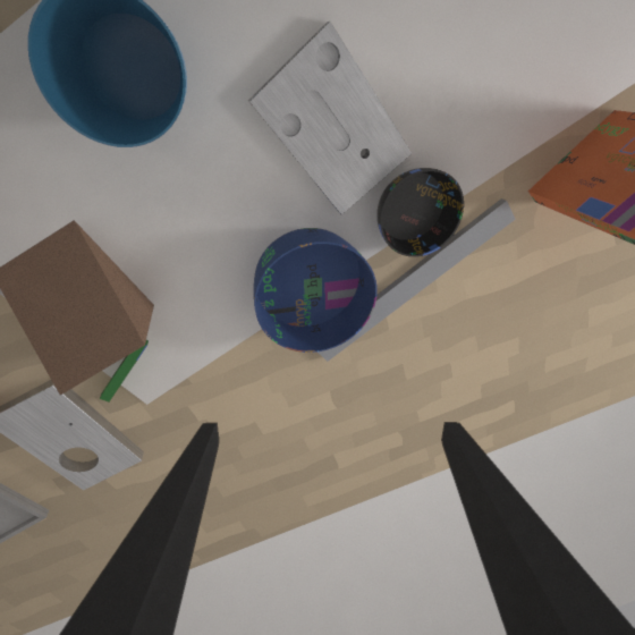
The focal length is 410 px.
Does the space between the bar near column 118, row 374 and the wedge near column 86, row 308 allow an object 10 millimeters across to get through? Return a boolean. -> true
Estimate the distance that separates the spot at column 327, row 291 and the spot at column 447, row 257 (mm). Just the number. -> 137
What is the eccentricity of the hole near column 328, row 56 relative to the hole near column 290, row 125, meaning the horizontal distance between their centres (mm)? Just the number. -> 58
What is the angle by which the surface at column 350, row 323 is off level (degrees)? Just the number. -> 87
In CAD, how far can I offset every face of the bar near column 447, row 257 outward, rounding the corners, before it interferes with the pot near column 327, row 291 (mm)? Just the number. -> 15
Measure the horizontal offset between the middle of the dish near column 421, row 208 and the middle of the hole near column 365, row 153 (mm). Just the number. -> 78
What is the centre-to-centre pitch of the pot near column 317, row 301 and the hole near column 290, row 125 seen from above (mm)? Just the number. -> 150
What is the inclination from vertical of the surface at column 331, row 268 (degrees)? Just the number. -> 90
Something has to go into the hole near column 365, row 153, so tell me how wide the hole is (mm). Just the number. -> 9
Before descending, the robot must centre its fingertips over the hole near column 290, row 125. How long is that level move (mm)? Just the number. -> 69
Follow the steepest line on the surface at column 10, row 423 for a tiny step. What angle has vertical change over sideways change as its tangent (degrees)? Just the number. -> 0
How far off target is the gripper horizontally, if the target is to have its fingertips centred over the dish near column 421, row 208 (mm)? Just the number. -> 157
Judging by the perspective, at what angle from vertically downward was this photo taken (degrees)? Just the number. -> 34
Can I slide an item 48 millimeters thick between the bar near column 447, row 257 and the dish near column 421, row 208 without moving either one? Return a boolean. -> false
